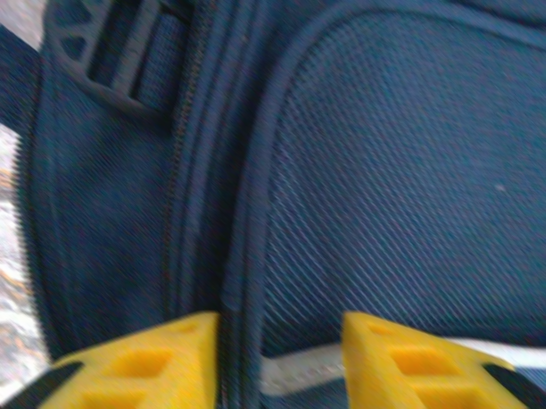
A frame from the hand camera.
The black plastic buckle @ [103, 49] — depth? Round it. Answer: 10cm
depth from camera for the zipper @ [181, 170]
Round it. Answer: 9cm
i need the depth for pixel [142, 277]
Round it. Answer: 11cm
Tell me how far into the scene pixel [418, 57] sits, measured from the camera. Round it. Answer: 10cm
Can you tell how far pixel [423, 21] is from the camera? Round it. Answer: 10cm
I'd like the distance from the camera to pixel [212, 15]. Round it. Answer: 9cm
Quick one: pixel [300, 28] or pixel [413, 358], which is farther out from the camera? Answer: pixel [300, 28]
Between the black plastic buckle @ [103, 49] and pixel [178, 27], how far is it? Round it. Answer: 2cm
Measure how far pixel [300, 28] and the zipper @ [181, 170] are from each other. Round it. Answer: 5cm
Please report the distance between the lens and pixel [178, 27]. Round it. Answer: 10cm
